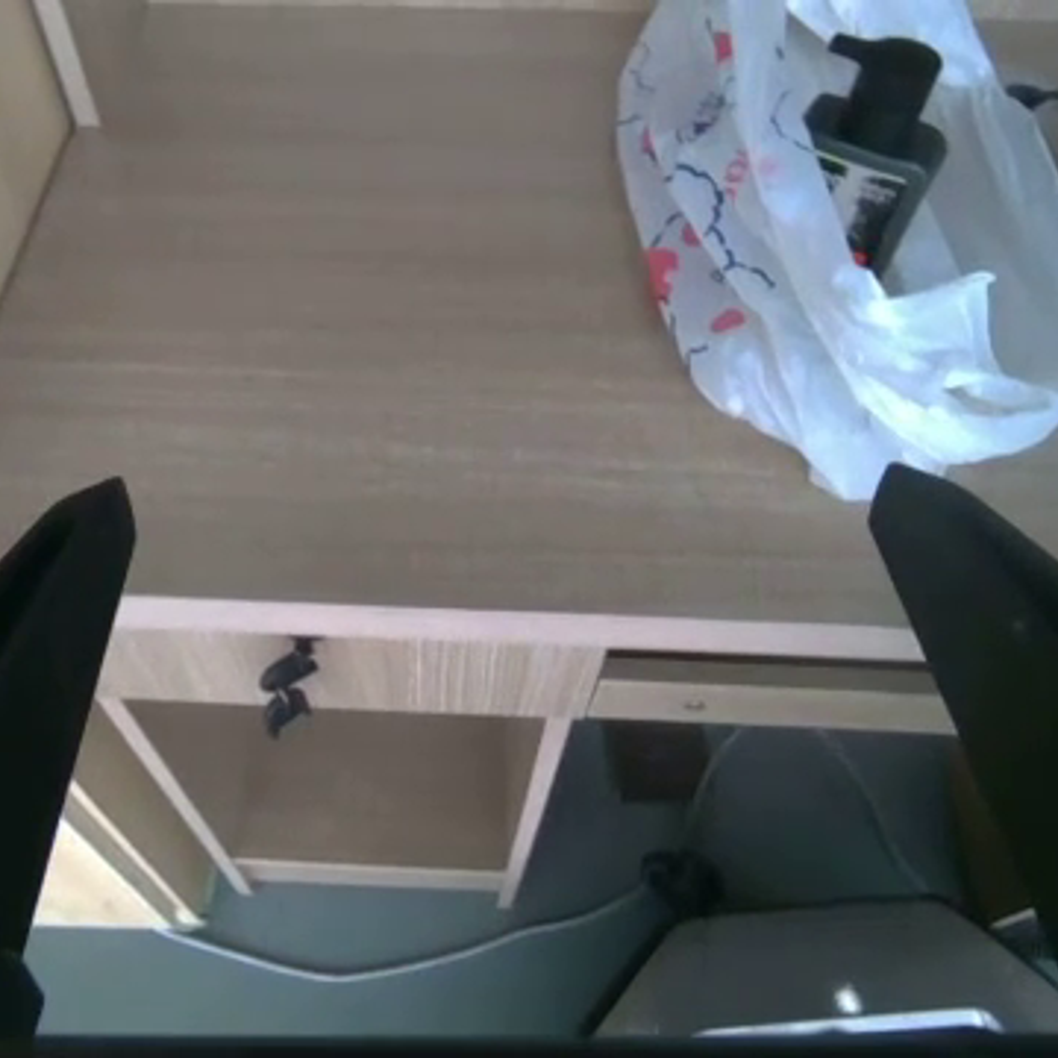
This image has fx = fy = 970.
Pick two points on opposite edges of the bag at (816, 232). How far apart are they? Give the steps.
True span ≈ 22.1 cm
Endpoints: (650, 285), (1054, 159)
Span in the image = sqrt((1054 - 650)^2 + (285 - 159)^2) = 423 px
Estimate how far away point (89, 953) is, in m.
1.008
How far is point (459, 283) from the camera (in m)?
0.514
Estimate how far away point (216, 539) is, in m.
0.424
